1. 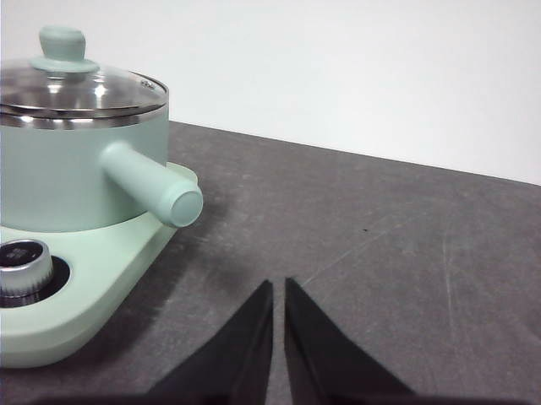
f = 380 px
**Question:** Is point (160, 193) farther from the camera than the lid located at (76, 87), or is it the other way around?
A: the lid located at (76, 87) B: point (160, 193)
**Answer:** A: the lid located at (76, 87)

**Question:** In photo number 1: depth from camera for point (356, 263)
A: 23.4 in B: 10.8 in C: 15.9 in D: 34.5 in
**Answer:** C: 15.9 in

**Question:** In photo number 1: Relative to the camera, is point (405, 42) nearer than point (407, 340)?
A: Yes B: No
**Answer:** B: No

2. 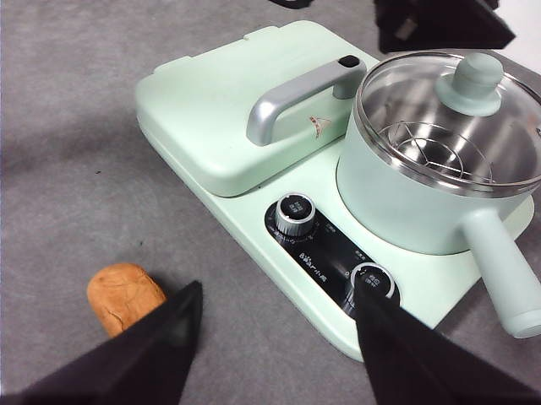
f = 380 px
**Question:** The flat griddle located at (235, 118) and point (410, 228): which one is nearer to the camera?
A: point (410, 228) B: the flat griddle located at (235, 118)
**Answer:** A: point (410, 228)

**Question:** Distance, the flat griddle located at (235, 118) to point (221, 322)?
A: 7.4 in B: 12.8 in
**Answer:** A: 7.4 in

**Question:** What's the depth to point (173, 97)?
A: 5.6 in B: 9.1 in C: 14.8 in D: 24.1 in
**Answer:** C: 14.8 in

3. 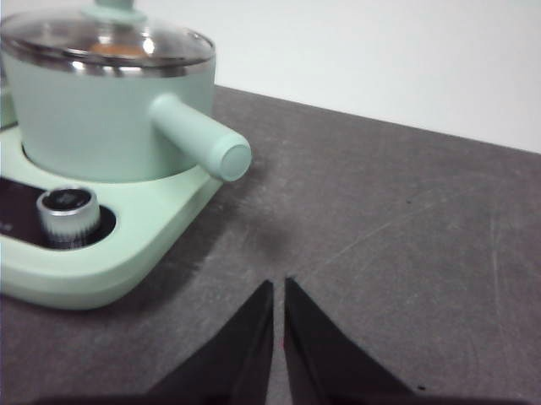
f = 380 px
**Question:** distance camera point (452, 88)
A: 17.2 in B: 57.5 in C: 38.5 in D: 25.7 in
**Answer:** D: 25.7 in

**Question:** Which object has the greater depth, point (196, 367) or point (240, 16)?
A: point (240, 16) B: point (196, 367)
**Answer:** A: point (240, 16)

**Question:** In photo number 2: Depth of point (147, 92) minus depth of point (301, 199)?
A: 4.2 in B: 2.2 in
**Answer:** B: 2.2 in

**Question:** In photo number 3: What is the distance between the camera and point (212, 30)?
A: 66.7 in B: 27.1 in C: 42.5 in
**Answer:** B: 27.1 in

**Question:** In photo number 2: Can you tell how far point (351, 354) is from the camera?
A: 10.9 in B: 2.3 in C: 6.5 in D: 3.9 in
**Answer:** A: 10.9 in

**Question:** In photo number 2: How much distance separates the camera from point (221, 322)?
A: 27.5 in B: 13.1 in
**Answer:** B: 13.1 in

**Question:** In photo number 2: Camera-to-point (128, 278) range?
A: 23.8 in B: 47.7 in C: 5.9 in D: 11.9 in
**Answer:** D: 11.9 in

